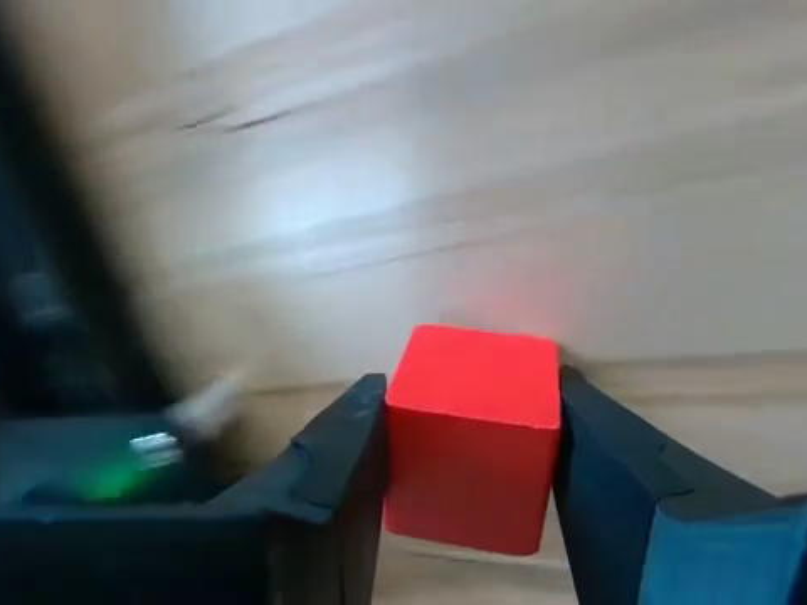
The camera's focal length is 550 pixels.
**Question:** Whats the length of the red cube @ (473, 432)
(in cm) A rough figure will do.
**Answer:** ~4 cm

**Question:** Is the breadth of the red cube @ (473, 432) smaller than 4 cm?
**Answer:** Yes

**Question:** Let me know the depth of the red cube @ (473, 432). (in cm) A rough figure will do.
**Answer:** ~9 cm

